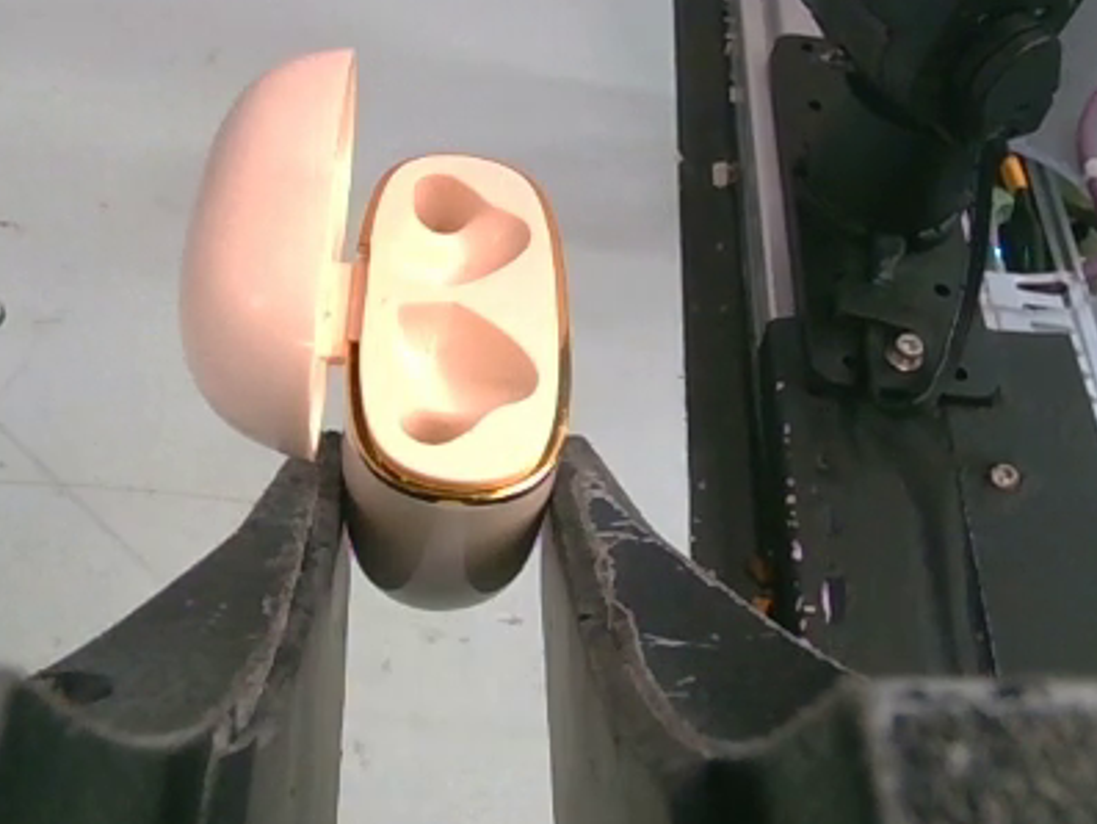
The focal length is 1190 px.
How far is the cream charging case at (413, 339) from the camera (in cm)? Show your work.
Real size ≈ 4.8 cm
Endpoints: (221, 130), (549, 486)
Size in pixels = √((549 - 221)² + (486 - 130)²) = 484 px
Distance from the camera = focal length · real size / size in pixels = 1190 · 4.8 / 484 = 11.8 cm
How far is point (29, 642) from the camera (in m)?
0.355
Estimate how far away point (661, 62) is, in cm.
55.0
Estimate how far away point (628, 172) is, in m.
0.502
